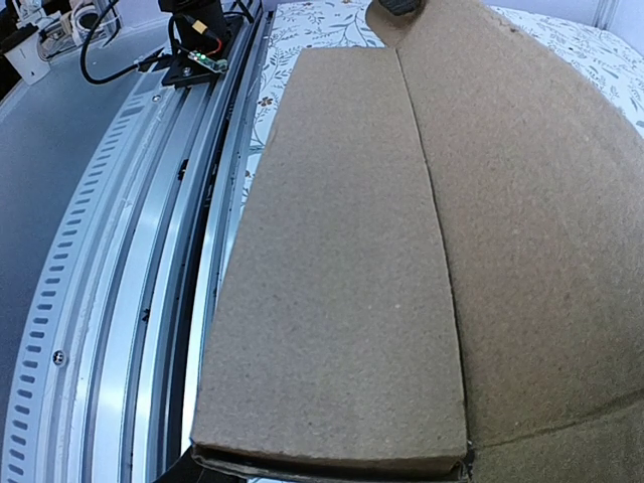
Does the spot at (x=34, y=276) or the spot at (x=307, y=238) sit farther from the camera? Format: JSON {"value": "spot at (x=34, y=276)"}
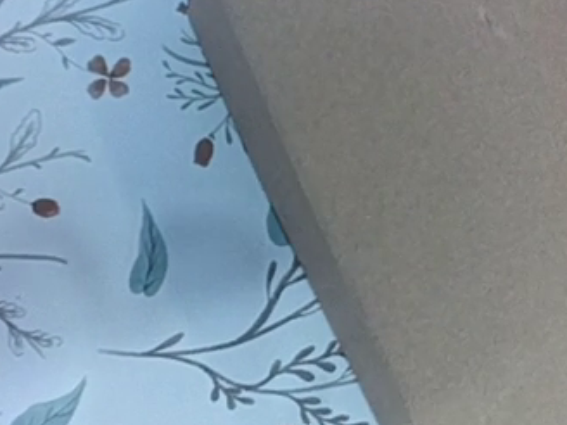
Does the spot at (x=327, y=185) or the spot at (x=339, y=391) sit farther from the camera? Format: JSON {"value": "spot at (x=339, y=391)"}
